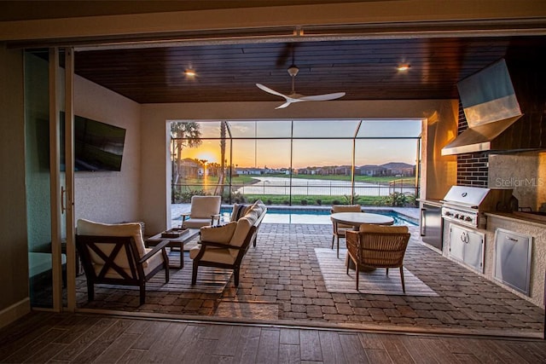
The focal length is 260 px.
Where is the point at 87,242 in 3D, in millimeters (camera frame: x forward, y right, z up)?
(2512, -1822, -595)

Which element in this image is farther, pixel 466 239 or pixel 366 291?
pixel 466 239

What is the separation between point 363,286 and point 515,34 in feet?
8.95

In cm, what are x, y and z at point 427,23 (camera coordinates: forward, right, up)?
(178, 108, 110)

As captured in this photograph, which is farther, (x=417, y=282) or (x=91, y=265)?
(x=417, y=282)

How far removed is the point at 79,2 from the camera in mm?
2002

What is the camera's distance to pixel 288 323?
2.18m

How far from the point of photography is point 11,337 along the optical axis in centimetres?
200

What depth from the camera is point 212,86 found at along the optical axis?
4.41 meters

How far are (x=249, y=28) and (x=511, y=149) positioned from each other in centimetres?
363

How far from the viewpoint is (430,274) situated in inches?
140

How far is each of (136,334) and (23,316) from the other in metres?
1.13

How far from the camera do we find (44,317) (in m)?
2.25

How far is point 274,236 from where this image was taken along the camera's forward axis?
557 cm

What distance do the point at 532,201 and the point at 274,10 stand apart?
4.11 metres

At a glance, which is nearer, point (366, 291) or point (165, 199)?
point (366, 291)

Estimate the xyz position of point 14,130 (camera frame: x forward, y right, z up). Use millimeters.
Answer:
(2238, -2258, 448)

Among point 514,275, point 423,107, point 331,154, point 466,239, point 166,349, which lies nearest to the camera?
point 166,349

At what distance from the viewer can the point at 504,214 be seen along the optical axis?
3.22 metres

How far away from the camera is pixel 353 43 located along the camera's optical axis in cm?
290

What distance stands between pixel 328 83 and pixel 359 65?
74 cm

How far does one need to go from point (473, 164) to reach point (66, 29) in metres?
5.71

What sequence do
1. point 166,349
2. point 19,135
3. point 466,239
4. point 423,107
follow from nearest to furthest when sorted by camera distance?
point 166,349, point 19,135, point 466,239, point 423,107
